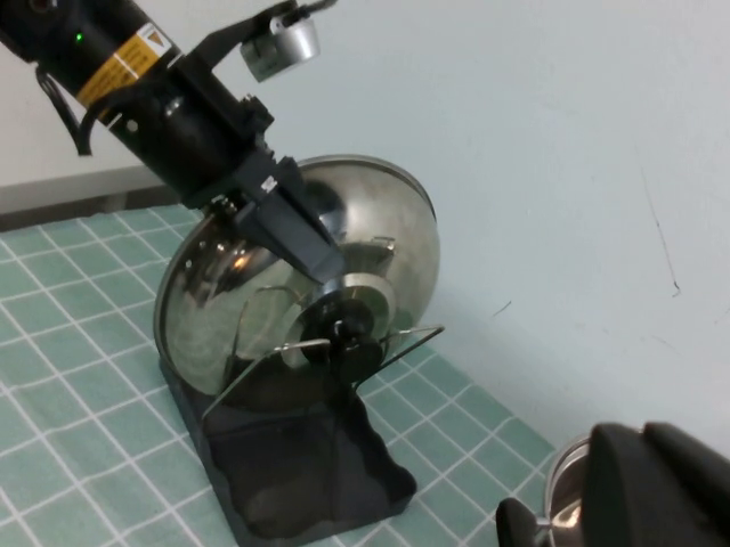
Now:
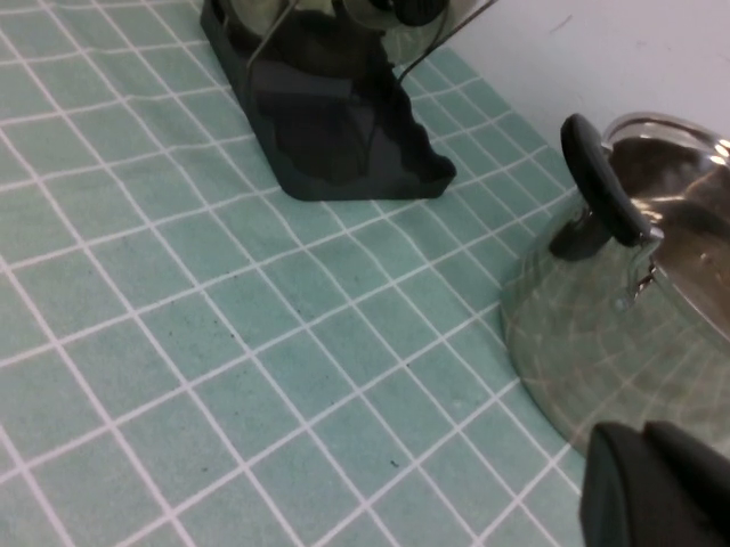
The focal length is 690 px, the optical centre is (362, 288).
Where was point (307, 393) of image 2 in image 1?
out of view
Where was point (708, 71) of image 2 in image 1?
[648, 350]
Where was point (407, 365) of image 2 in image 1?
out of view
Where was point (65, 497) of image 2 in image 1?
out of view
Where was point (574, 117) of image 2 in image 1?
[503, 508]
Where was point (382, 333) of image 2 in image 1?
out of view
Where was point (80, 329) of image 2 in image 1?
out of view
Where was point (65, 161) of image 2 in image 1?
out of view
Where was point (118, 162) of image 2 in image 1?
out of view
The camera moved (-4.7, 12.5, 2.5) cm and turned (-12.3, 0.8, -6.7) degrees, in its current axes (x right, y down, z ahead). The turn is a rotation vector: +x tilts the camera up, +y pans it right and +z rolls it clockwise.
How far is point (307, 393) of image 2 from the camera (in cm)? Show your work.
Match in image 1: out of view, so can't triangulate
Depth: about 37.1 cm
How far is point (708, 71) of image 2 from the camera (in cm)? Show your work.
Match in image 1: (648, 350)
Lens distortion: small
Corrected for the turn = (648, 350) rotated by (12.3, -0.8, 6.7) degrees = (636, 234)
Disparity in y = 234 - 71 = 163 px
Pixels from centre = 234 - 288 = -54 px
Depth = (focal length * move down - pixels from centre * move ahead) / disparity = (690 * 12.5 - (-54) * 2.5) / 163 = (8625 - (-135)) / 163 = 8760 / 163 = 53.7 cm
